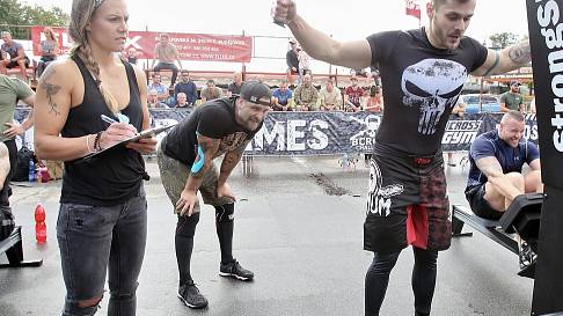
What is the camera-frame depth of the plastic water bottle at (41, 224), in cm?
440.8
